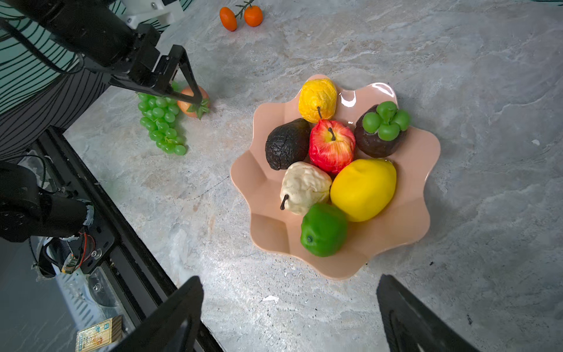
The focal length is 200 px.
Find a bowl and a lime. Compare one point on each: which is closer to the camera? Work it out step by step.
Bowl: pixel (267, 232), depth ≈ 24.5 cm
Lime: pixel (323, 229), depth ≈ 19.7 cm
Compare the depths: 19.7 < 24.5
Closer to the camera: lime
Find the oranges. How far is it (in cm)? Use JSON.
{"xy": [240, 17], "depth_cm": 49.0}
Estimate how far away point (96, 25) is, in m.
0.21
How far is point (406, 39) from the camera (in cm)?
36.5
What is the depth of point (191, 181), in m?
0.36
